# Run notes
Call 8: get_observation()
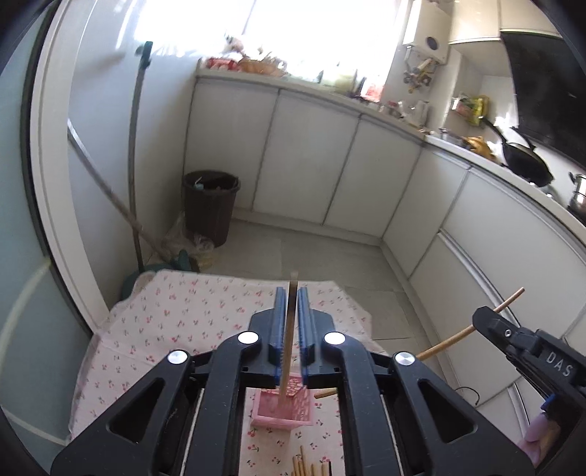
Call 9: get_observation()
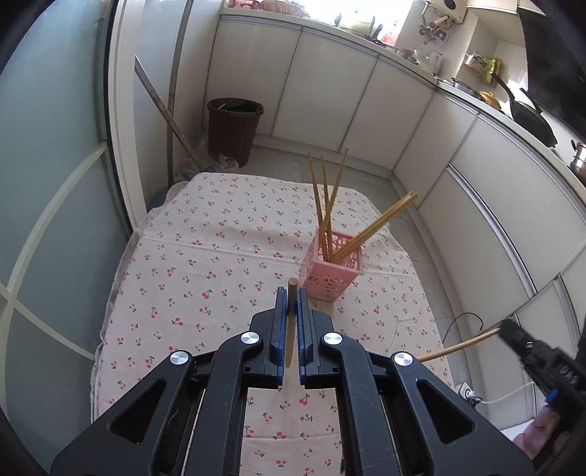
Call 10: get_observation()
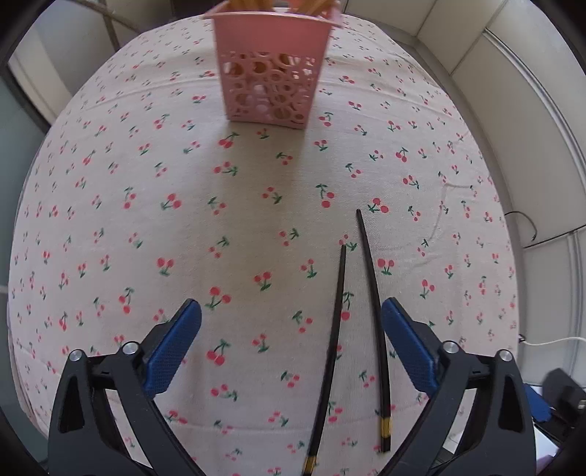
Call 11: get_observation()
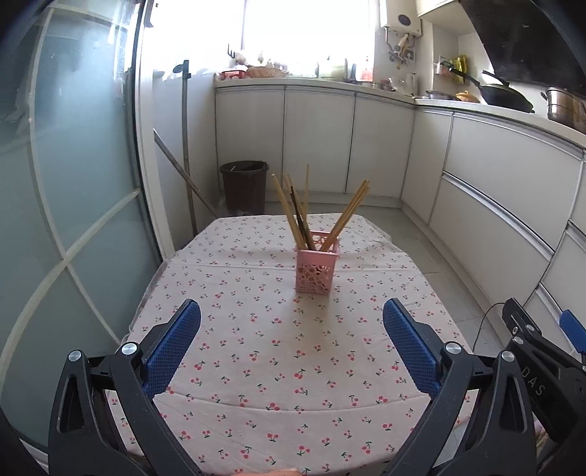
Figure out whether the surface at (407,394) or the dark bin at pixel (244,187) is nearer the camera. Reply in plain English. Between the dark bin at pixel (244,187) and the surface at (407,394), the one that comes first in depth is the surface at (407,394).
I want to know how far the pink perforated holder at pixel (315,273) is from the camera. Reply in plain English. The z-distance from the camera to the pink perforated holder at pixel (315,273) is 16.0 inches.
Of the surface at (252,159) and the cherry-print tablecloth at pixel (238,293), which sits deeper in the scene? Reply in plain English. Out of the surface at (252,159) and the cherry-print tablecloth at pixel (238,293), the one further from the camera is the surface at (252,159).
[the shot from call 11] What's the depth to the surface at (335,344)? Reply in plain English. The surface at (335,344) is at a depth of 13.2 inches.
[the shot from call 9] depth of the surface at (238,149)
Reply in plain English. From where the picture was taken, the surface at (238,149) is about 37.2 inches away.
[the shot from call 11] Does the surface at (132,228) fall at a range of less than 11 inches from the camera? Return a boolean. false
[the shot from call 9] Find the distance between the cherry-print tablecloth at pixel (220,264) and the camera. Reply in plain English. The cherry-print tablecloth at pixel (220,264) is at a depth of 14.8 inches.
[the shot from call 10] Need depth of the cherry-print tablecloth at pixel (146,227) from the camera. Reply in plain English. The camera sees the cherry-print tablecloth at pixel (146,227) at a depth of 5.4 inches.
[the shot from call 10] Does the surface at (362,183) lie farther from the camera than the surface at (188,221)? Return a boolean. true
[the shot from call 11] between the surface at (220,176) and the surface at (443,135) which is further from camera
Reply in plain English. Seen from the camera, of the surface at (220,176) and the surface at (443,135) the further one is the surface at (220,176).
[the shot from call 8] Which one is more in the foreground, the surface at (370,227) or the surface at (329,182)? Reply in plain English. When the surface at (370,227) and the surface at (329,182) are compared by distance to the camera, the closer is the surface at (329,182).
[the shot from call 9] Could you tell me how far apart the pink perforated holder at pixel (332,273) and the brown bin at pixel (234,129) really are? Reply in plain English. The straight-line distance between the pink perforated holder at pixel (332,273) and the brown bin at pixel (234,129) is 31.3 inches.
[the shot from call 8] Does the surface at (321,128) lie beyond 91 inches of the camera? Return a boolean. false
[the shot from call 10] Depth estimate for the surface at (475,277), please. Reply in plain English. The surface at (475,277) is at a depth of 6.3 inches.
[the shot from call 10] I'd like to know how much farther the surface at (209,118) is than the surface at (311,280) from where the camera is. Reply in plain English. From the camera, the surface at (209,118) is more distant than the surface at (311,280) by 0.9 inches.
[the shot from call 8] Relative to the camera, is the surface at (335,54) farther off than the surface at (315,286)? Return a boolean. true
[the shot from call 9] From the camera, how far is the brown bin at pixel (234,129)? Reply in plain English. Seen from the camera, the brown bin at pixel (234,129) lies at a depth of 33.5 inches.
